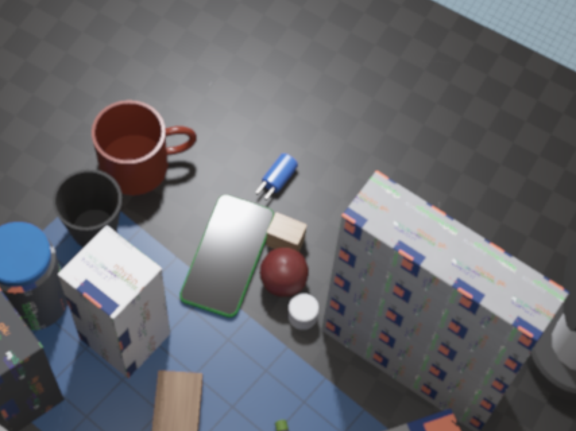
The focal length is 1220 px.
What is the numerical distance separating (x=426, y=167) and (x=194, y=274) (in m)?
0.32

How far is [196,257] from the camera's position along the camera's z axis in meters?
1.42

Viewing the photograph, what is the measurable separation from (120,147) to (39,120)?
10.6 centimetres

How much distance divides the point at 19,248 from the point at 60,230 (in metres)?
0.16

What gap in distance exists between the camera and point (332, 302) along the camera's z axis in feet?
4.30

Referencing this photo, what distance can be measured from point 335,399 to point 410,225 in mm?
311

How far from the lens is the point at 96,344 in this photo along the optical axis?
134.1 centimetres

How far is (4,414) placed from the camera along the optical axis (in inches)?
49.93

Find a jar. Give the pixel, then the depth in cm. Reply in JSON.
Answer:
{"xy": [26, 272], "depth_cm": 127.0}

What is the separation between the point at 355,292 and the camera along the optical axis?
1.25m

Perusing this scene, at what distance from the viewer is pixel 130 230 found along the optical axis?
144.5cm

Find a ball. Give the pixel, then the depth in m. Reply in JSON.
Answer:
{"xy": [283, 272], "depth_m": 1.370}

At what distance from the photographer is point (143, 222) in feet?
4.76

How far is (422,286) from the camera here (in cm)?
114.2

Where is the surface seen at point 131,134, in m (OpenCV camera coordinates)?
(-0.189, -0.098, 1.495)

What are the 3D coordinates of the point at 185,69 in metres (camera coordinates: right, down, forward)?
(-0.128, -0.183, 1.548)
